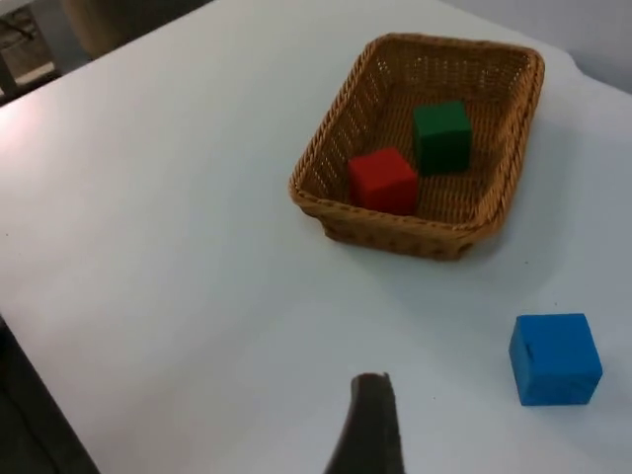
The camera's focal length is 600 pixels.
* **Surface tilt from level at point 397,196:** 88 deg
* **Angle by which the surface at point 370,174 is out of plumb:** 89 deg
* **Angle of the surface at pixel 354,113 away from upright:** 18 deg
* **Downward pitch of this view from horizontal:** 48 deg
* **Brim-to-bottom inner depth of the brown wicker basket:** 5.6 centimeters
